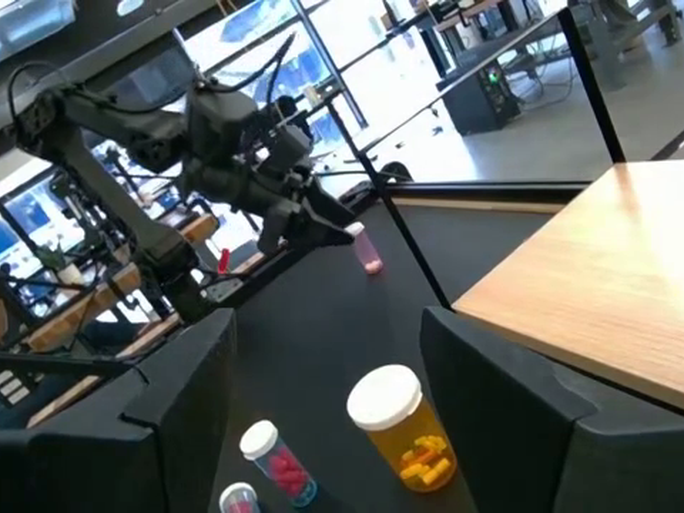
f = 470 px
Destination is the pink bottle at column 365, row 251. Moving the white cap at column 385, row 398 there: closer to the camera or farther from the camera? Answer: Farther
Based on the photo, is the white cap at column 385, row 398 too wide to grip with fingers that open to 23 mm? Reply YES or NO. Answer: YES
With respect to the pink bottle at column 365, row 251, does the white cap at column 385, row 398 appear down or up in the frame? Answer: Down
